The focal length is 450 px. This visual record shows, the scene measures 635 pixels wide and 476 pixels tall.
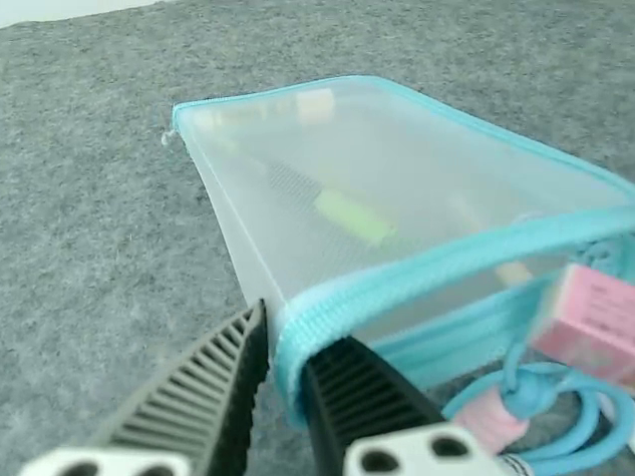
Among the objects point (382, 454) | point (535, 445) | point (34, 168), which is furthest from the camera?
point (34, 168)

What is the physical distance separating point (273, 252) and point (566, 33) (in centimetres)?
29.6

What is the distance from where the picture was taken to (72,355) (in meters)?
0.197

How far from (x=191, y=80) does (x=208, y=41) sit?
48 mm

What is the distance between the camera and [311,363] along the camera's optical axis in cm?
10.0

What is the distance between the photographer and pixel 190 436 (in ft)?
0.262

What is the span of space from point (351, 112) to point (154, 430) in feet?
0.709

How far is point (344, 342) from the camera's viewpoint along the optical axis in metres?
0.106

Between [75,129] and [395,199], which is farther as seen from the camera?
[75,129]

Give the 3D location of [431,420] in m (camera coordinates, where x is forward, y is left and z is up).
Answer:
(0.078, -0.020, -0.031)

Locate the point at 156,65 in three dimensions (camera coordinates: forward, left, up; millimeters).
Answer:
(322, 114, 122)

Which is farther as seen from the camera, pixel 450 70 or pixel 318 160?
pixel 450 70

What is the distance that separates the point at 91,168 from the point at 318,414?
0.227 meters

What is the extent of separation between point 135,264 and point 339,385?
161mm

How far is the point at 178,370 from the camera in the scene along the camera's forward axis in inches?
3.81

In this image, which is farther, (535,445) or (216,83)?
(216,83)

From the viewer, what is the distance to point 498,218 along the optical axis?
0.634ft

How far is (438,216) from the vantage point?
19.7 cm

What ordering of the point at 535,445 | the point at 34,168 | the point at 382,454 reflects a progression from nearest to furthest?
1. the point at 382,454
2. the point at 535,445
3. the point at 34,168

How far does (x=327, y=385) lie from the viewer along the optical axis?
0.301 feet

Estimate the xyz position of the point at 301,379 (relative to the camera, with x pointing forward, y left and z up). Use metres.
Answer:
(0.102, 0.004, -0.032)

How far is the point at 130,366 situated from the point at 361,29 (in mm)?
286

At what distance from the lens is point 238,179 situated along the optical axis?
212mm
